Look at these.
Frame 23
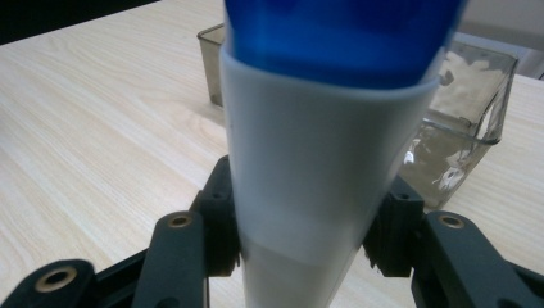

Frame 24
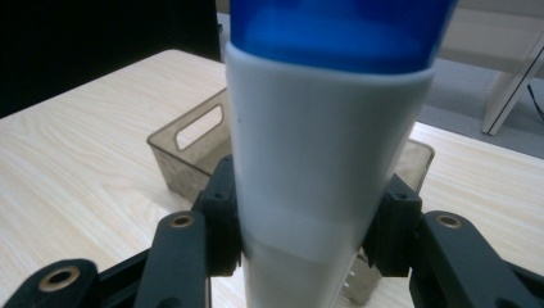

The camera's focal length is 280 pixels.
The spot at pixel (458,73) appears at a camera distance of 74 inches.
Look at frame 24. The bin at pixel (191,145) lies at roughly 14 inches from the camera.
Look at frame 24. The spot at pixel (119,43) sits 44 inches from the camera.
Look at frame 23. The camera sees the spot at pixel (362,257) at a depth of 8 inches.
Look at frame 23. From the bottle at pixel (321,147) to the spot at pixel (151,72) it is 15 inches.
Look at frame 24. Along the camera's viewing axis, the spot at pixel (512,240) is 11 inches out.
